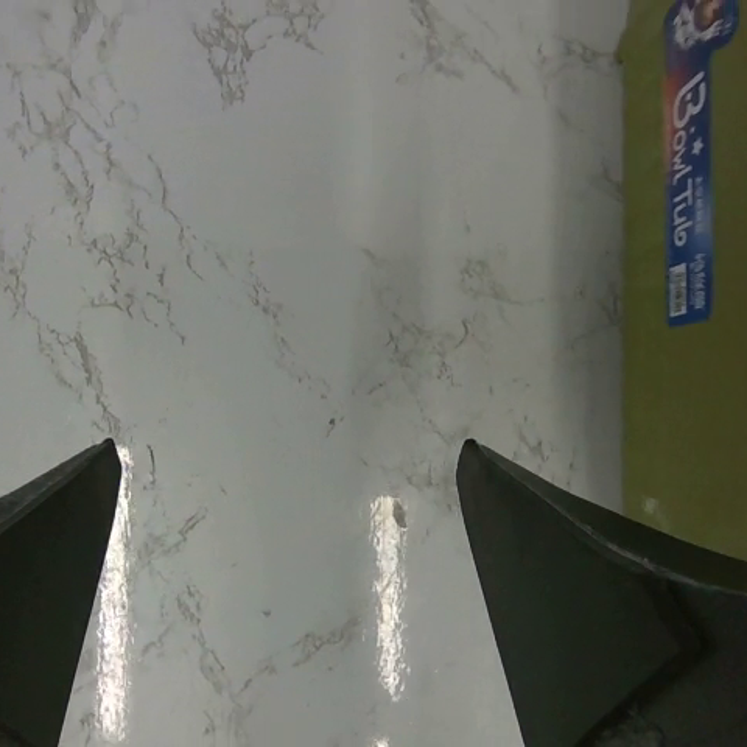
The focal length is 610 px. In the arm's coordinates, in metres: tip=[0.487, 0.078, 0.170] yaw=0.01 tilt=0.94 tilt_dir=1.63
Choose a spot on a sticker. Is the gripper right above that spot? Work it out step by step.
Sticker: pixel (697, 27)
Going straight down, the gripper lands at: (307, 440)
Error right in the picture ≈ 0.141 m
Error up in the picture ≈ 0.149 m
Picture right, in the arm's axes = (cos(yaw), sin(yaw)) = (cos(0.01), sin(0.01)) = (1.000, 0.010)
Picture up, in the arm's axes = (-sin(yaw), cos(yaw)) = (-0.010, 1.000)
Move = error right · picture right + error up · picture up = 0.141 · (1.000, 0.010) + 0.149 · (-0.010, 1.000) = (0.140, 0.150) m
Goal = tip + move = (0.487, 0.078) + (0.140, 0.150) = (0.627, 0.228) m
Distance to move = √(0.140² + 0.150²) = 0.205 m
Lined up (within 0.02 m)? 0.205 ≥ 0.02, so no
